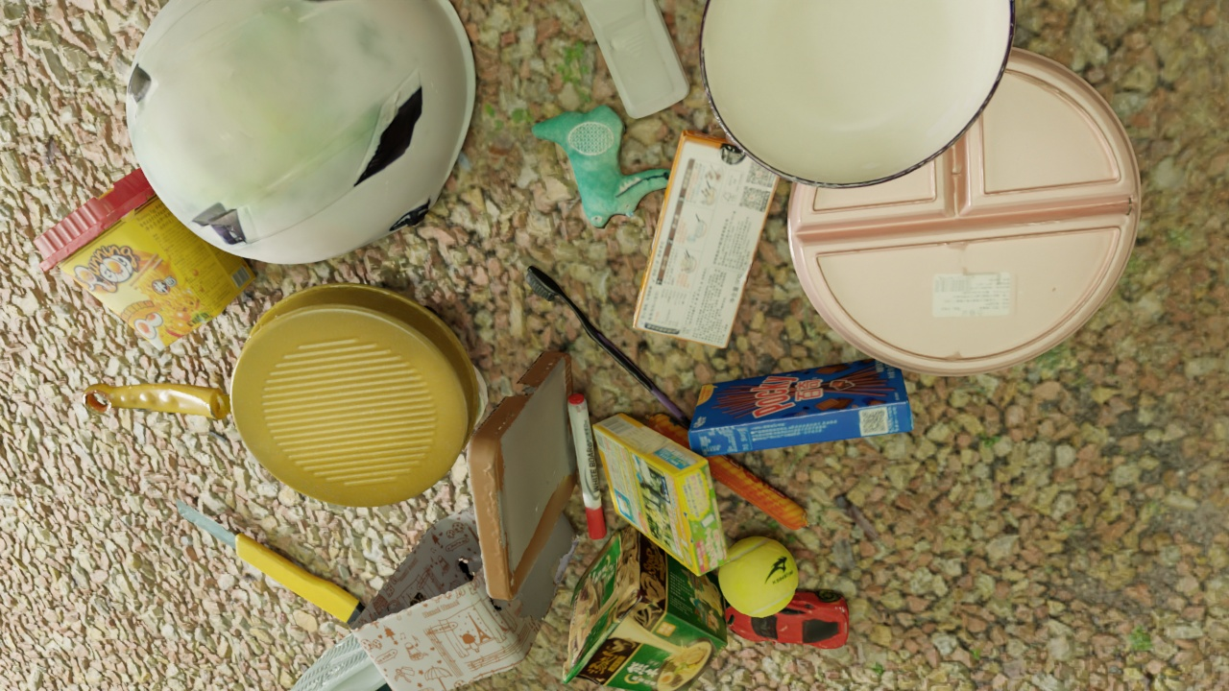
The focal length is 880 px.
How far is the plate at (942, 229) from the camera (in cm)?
60.1
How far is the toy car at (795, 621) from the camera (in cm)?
76.5
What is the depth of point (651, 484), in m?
0.673
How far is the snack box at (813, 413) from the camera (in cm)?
66.1
